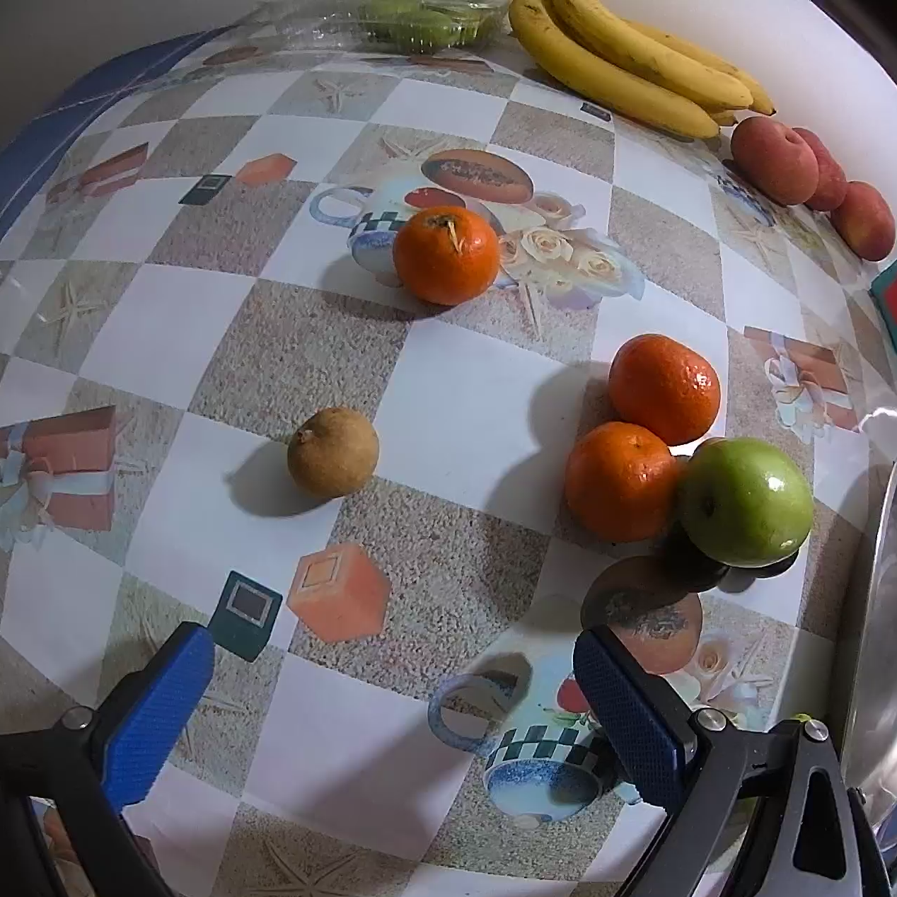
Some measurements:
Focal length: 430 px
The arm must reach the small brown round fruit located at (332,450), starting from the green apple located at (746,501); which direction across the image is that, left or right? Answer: left
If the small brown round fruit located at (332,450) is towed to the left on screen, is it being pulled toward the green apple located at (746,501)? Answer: no
